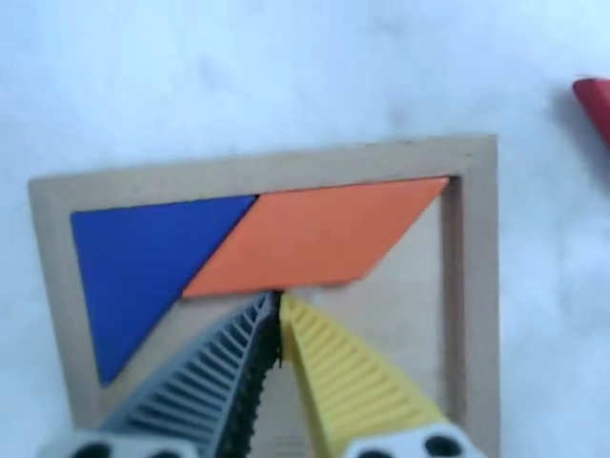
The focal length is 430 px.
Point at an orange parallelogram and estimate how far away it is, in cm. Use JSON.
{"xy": [320, 236], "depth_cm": 11.2}
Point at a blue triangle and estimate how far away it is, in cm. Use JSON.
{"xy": [140, 253], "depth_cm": 11.3}
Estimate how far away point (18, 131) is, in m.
0.12
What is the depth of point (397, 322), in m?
0.12
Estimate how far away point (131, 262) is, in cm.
11.3
